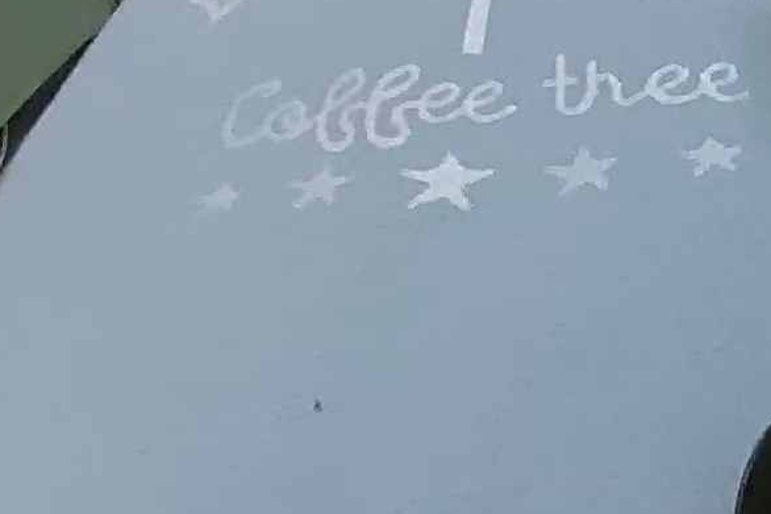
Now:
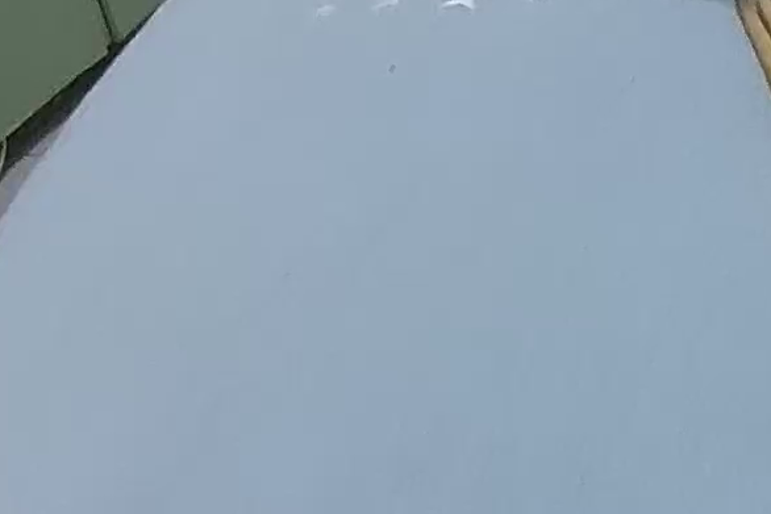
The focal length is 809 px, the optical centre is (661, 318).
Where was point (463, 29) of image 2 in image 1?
[442, 277]
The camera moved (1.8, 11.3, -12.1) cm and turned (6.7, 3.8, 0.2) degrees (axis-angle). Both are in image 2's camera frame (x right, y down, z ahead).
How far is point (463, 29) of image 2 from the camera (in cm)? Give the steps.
Match in image 1: (442, 277)
Lens distortion: too large to triangulate
Estimated depth: about 26.9 cm
